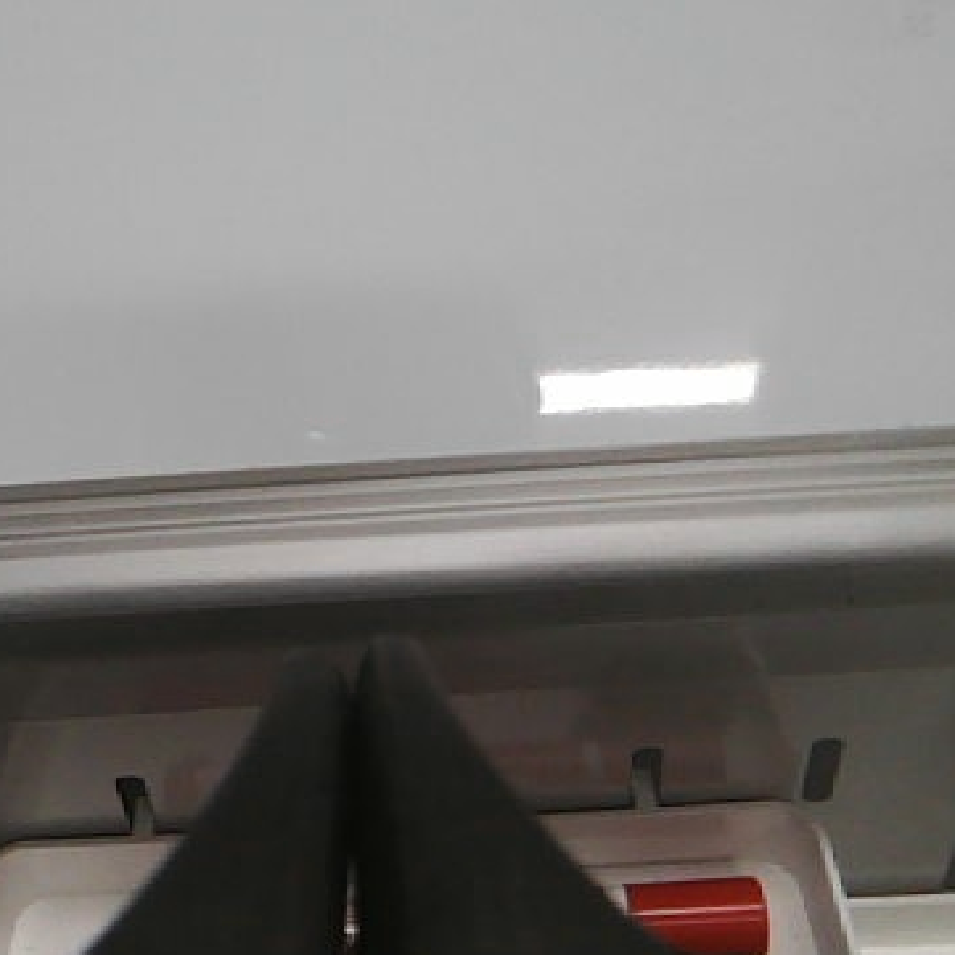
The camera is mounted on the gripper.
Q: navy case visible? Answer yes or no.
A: No
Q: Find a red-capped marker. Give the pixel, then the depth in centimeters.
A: (699, 908), 30.5 cm
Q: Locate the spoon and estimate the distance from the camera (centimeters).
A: No spoon in this image
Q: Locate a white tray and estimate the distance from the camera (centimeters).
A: (46, 919), 31.5 cm
